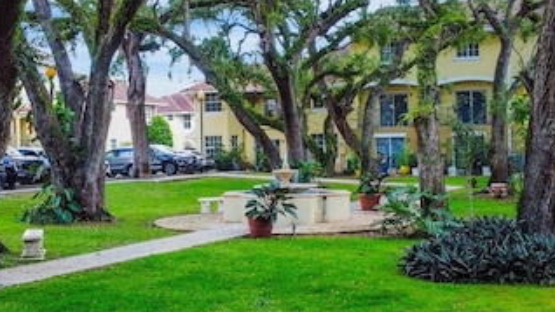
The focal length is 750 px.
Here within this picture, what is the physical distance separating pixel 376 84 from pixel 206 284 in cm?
1758

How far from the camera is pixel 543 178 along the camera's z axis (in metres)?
10.0

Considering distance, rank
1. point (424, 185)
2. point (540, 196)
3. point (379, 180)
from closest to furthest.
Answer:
1. point (540, 196)
2. point (424, 185)
3. point (379, 180)

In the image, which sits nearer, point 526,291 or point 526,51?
point 526,291

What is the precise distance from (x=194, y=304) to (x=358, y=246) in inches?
186

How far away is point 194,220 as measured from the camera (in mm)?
16564

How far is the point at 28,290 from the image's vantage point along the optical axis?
8.64 m

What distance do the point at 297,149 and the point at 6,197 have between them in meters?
9.31

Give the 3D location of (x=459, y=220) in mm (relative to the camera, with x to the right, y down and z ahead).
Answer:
(2782, 984, 11340)

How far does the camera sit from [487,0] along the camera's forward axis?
21510 mm

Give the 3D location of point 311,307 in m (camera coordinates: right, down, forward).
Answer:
(0.35, 1.57, 7.69)

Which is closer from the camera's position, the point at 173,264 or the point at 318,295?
the point at 318,295

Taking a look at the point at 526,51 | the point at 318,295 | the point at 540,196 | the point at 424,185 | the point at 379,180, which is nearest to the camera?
the point at 318,295

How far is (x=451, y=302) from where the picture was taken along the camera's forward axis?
7887mm

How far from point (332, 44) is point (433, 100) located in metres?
7.40

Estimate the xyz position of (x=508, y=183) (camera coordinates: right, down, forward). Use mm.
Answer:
(6592, 796, 21187)

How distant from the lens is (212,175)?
35.0 m

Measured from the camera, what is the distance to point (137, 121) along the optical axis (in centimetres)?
3147

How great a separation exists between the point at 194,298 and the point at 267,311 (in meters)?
2.02

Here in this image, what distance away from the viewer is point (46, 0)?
16.1 metres

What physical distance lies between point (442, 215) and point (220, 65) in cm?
946

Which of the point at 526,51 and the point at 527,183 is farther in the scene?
the point at 526,51

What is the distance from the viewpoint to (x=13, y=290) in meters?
8.65
